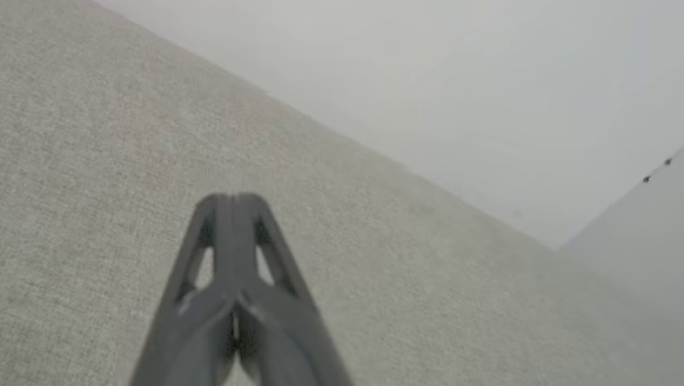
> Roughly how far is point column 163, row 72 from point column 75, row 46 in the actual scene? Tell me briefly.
Going straight from point column 163, row 72 to point column 75, row 46 covers 2.7 inches.
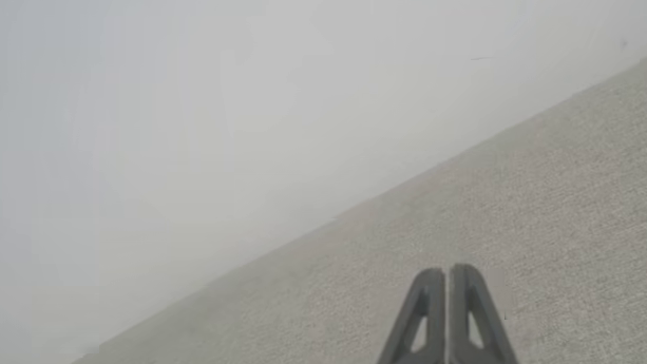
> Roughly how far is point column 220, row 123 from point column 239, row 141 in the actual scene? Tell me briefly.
Going straight from point column 220, row 123 to point column 239, row 141 covers 1.2 inches.
